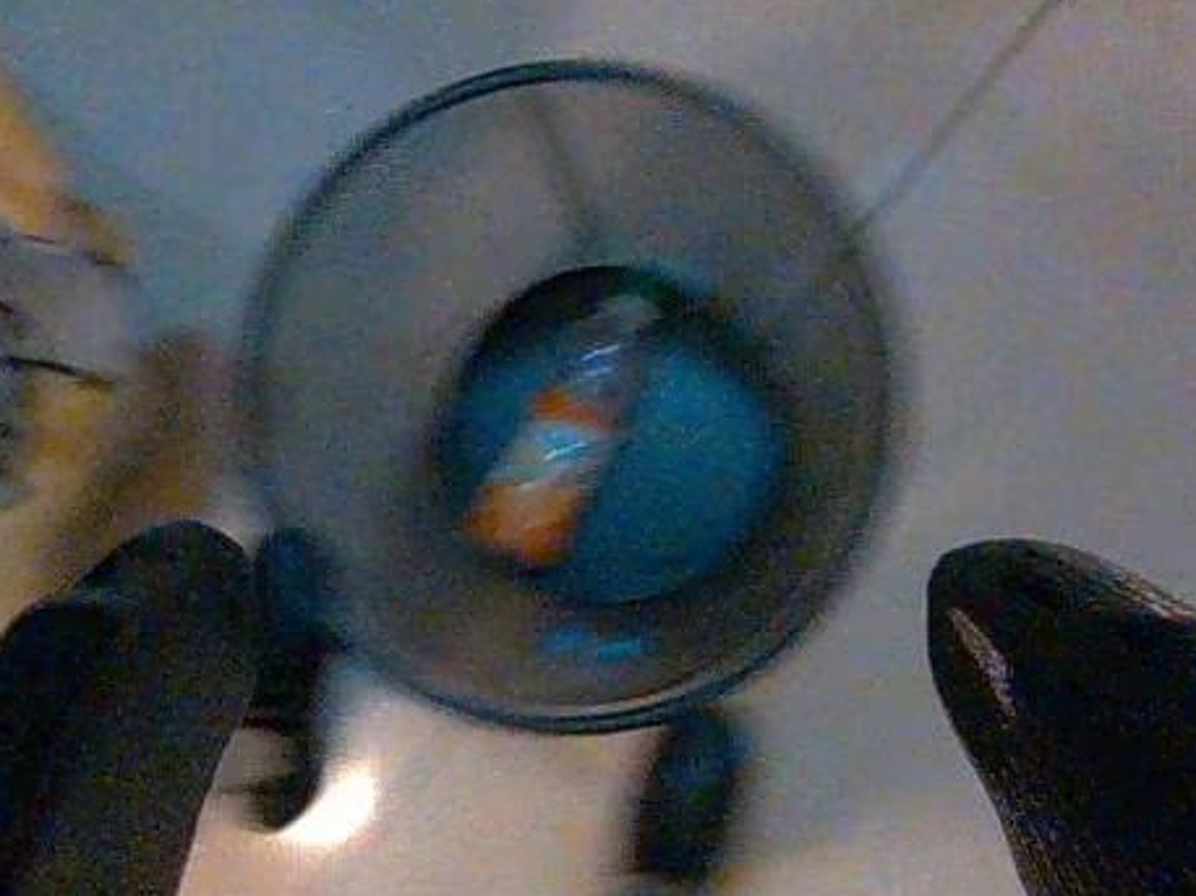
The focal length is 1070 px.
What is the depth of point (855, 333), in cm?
39.2
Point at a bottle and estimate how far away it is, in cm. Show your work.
Location: (528, 505)
Edge pixels: (507, 554), (639, 290)
Apparent size = √((639 - 507)² + (554 - 290)²) = 295 px
Physical size ≈ 16.9 cm
Distance from the camera = focal length · physical size / apparent size = 1070 · 16.9 / 295 = 61.3 cm
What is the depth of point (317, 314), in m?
0.45
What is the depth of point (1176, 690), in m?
0.07
